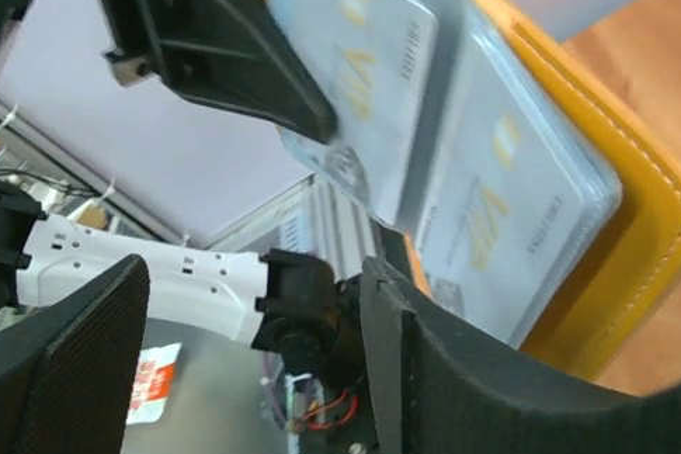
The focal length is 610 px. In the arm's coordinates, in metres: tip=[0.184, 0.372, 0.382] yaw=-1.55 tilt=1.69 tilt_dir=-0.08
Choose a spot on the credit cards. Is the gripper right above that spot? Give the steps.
Credit cards: at (350, 68)
Spot straight below the gripper: below the image
Gap right in the image ≈ 0.035 m
Gap up in the image ≈ 0.059 m
Image right, in the arm's axes = (cos(yaw), sin(yaw)) = (cos(-1.55), sin(-1.55)) = (0.021, -1.000)
Image up, in the arm's axes = (-sin(yaw), cos(yaw)) = (1.000, 0.021)
Move = gap right · image right + gap up · image up = 0.035 · (0.021, -1.000) + 0.059 · (1.000, 0.021) = (0.060, -0.034) m
New position = tip + move = (0.184, 0.372) + (0.060, -0.034) = (0.244, 0.338) m
Distance to move = √(0.060² + (-0.034)²) = 0.069 m
Lined up (within 0.02 m)? 0.069 ≥ 0.02, so no
